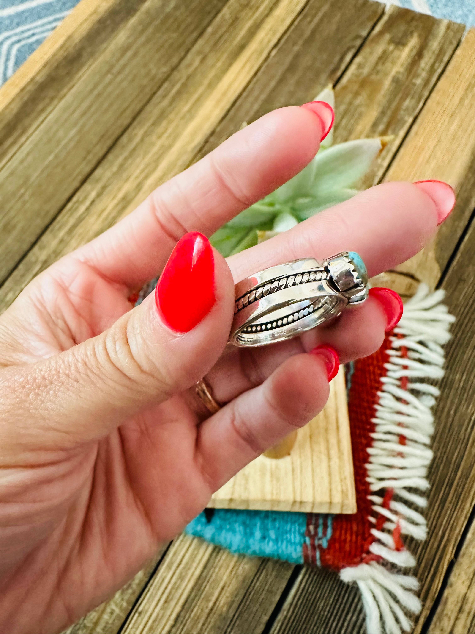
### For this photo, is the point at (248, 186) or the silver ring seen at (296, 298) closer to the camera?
the silver ring seen at (296, 298)

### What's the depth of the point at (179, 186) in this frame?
160mm

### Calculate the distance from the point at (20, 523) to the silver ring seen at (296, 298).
65mm

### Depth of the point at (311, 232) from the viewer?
148mm

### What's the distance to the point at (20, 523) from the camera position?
128mm

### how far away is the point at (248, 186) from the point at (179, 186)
18mm

